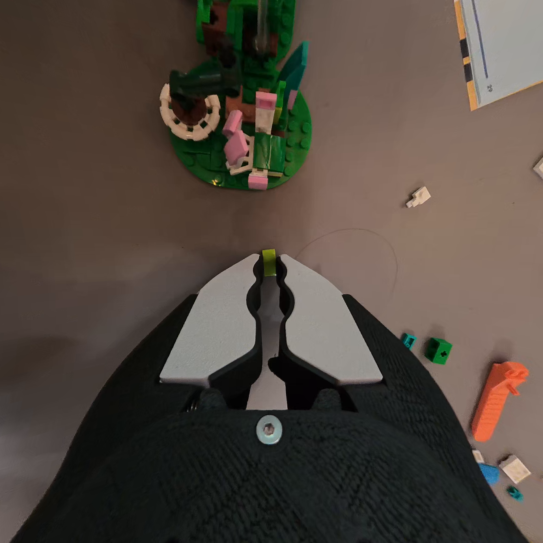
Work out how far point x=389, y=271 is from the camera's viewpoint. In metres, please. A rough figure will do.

0.16 metres.

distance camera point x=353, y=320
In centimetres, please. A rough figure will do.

8 centimetres.

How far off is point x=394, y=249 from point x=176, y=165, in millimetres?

147 millimetres.

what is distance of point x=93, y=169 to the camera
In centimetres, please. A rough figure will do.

13 centimetres.

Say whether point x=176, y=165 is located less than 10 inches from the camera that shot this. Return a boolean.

True

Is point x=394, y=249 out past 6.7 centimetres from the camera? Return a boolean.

True

